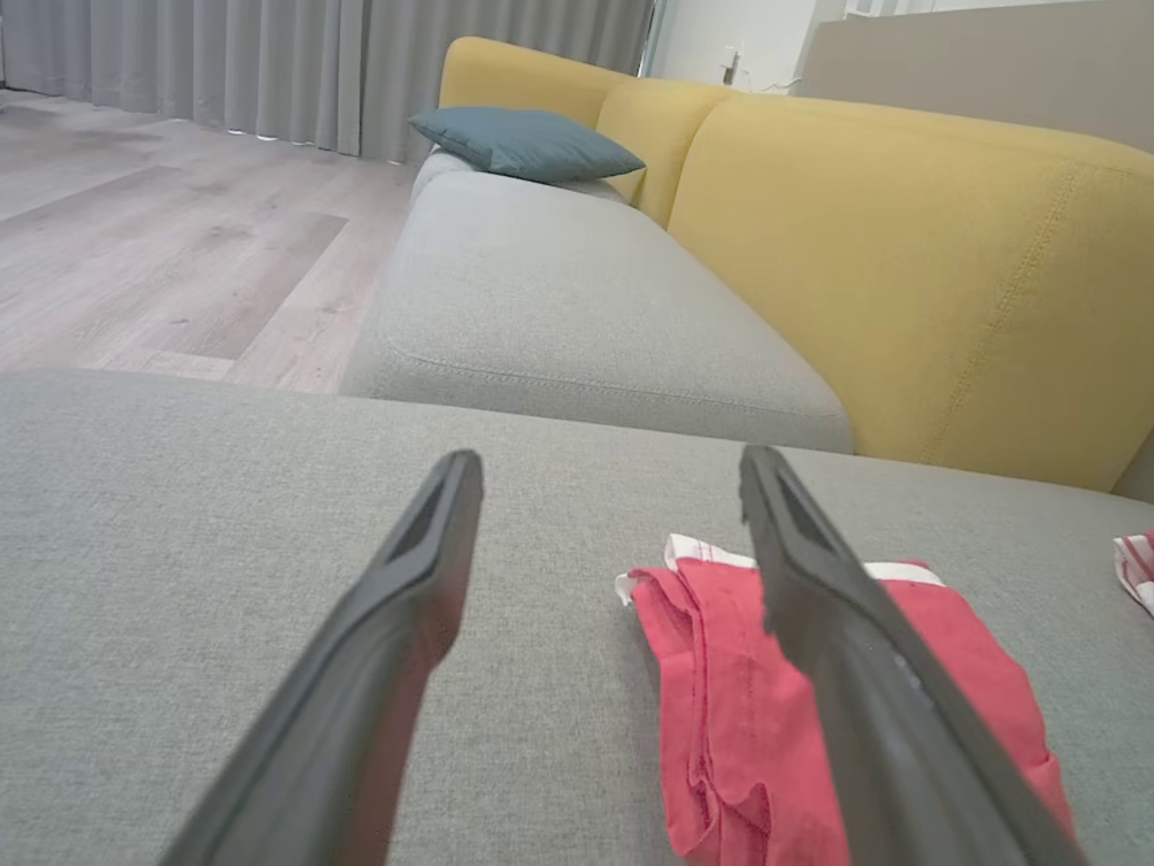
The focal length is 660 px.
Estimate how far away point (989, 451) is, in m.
0.710
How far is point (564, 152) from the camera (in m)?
1.671
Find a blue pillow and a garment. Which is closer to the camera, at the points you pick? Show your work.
Blue pillow: pixel (528, 142), depth ≈ 163.2 cm
Garment: pixel (714, 692), depth ≈ 21.2 cm
Comparison: 21.2 < 163.2
Answer: garment
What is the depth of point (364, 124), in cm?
338.7
